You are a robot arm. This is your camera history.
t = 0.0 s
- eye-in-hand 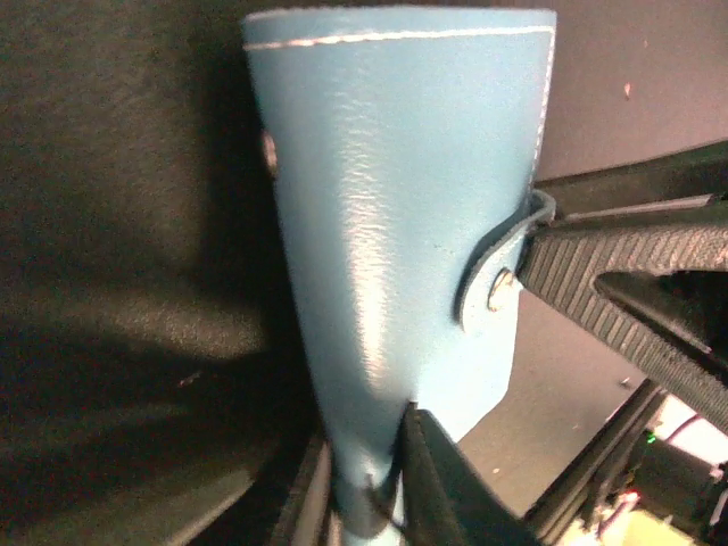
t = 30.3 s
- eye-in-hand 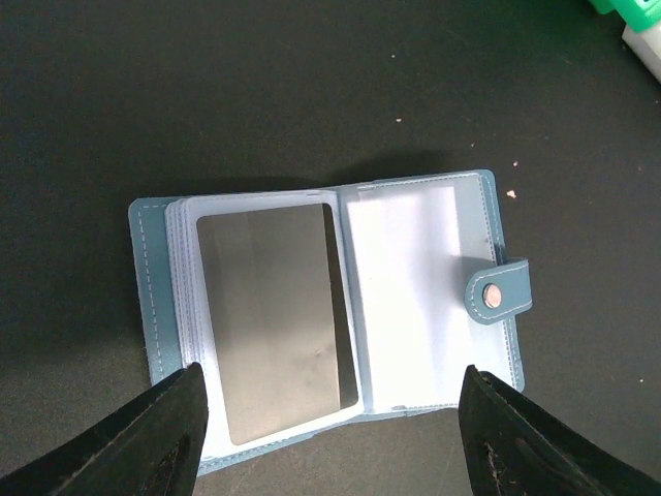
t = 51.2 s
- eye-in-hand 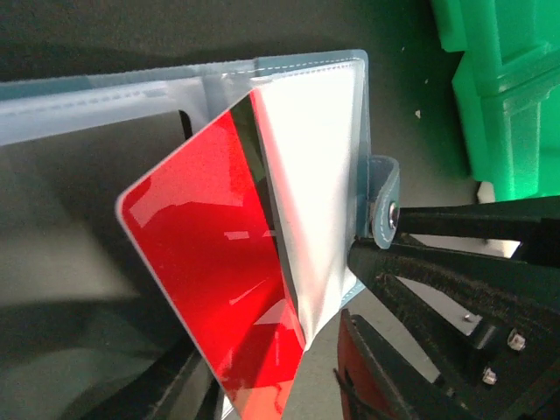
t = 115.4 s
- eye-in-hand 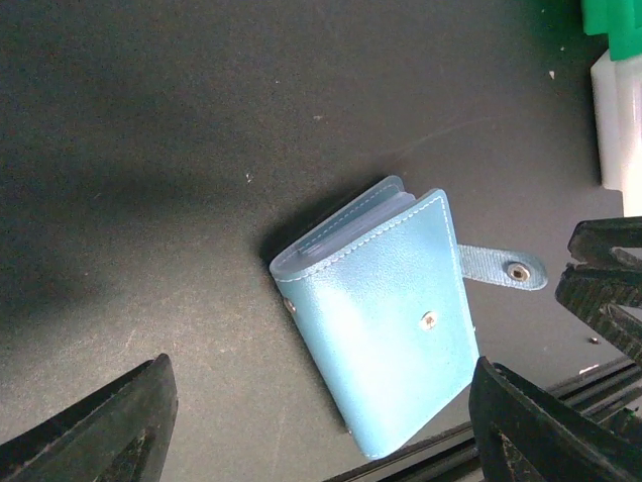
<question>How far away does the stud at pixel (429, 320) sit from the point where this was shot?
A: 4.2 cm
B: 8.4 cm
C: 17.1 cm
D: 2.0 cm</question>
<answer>C: 17.1 cm</answer>
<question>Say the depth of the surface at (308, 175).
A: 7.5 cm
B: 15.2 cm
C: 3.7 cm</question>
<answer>B: 15.2 cm</answer>
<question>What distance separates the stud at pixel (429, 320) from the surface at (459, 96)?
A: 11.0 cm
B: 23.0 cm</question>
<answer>A: 11.0 cm</answer>
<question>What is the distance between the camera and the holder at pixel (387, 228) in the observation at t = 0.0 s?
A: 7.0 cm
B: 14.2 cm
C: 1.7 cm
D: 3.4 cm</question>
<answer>A: 7.0 cm</answer>
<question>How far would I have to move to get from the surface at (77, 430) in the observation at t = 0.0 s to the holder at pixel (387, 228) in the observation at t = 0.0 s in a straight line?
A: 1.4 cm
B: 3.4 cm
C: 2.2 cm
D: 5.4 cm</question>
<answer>D: 5.4 cm</answer>
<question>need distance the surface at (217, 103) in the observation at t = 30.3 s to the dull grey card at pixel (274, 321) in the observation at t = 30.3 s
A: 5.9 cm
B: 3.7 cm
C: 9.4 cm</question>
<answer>C: 9.4 cm</answer>
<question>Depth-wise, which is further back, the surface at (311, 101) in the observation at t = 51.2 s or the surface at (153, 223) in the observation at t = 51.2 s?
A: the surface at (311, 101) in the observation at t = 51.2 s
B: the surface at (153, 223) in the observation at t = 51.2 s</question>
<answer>A: the surface at (311, 101) in the observation at t = 51.2 s</answer>
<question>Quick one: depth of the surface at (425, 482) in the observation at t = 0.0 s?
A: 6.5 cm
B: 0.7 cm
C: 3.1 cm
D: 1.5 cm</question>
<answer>A: 6.5 cm</answer>
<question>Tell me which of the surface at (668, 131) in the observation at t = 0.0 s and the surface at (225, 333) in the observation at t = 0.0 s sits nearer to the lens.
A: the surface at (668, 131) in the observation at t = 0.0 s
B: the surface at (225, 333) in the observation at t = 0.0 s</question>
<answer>B: the surface at (225, 333) in the observation at t = 0.0 s</answer>
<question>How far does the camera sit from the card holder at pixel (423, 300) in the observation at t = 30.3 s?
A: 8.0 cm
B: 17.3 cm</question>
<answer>B: 17.3 cm</answer>
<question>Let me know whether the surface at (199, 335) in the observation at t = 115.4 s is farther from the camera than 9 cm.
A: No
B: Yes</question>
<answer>B: Yes</answer>
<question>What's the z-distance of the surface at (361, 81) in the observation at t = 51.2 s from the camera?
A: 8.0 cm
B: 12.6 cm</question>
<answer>B: 12.6 cm</answer>
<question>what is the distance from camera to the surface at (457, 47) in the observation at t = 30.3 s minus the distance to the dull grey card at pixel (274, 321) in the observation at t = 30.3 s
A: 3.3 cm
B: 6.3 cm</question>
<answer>B: 6.3 cm</answer>
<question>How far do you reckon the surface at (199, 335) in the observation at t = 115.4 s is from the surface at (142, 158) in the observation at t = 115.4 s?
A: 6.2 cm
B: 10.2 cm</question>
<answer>A: 6.2 cm</answer>
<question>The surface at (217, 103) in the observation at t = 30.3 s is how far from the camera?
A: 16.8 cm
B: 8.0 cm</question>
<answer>A: 16.8 cm</answer>
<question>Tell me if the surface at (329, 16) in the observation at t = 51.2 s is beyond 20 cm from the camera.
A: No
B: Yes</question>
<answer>A: No</answer>
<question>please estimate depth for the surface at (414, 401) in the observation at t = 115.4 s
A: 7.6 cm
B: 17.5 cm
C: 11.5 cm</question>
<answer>B: 17.5 cm</answer>
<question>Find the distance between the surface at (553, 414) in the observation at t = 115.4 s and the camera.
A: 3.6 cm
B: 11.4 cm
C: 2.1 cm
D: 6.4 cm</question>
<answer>D: 6.4 cm</answer>
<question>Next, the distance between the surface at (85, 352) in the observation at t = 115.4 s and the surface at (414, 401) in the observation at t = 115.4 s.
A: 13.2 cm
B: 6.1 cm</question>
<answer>A: 13.2 cm</answer>
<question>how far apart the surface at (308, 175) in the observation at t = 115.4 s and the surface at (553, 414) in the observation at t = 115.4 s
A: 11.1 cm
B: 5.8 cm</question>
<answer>A: 11.1 cm</answer>
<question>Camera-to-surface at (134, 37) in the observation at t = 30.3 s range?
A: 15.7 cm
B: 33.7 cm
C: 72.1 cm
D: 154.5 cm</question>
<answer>A: 15.7 cm</answer>
